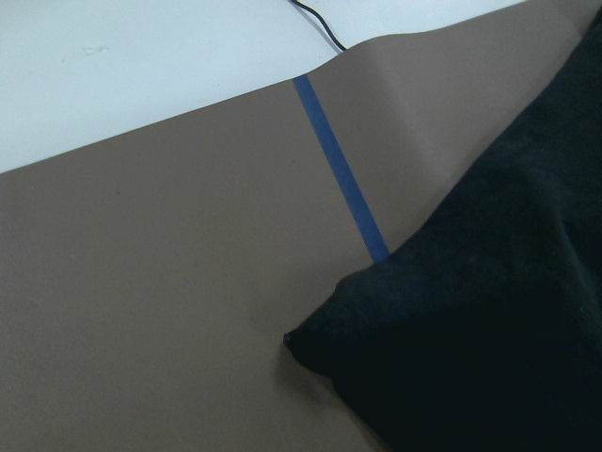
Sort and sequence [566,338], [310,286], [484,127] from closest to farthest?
[566,338]
[310,286]
[484,127]

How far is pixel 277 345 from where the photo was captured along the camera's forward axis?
0.744 feet

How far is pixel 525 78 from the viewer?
0.904 feet

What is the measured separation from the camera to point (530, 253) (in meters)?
0.209

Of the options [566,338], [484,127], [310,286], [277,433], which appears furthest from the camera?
[484,127]

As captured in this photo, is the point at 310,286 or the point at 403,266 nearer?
the point at 403,266

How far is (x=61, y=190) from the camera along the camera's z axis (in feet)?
0.873

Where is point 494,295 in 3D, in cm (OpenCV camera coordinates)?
(8.8, 3.0, 20.0)

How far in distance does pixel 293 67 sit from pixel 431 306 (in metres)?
0.291

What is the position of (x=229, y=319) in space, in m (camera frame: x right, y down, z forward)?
(-0.039, 0.048, 0.233)

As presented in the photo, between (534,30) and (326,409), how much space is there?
271 mm

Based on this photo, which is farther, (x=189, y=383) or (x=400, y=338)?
(x=189, y=383)

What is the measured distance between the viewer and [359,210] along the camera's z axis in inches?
9.81

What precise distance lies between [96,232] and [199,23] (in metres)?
0.280

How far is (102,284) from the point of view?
0.801 feet

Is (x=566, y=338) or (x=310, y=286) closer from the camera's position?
(x=566, y=338)

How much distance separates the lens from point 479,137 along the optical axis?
0.263 metres

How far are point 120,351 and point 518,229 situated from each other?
0.214m

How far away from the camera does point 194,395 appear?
0.724ft

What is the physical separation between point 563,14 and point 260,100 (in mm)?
212

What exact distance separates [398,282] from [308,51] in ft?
0.952

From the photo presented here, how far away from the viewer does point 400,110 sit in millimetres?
271

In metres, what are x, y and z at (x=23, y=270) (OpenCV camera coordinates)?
(-0.160, 0.024, 0.250)
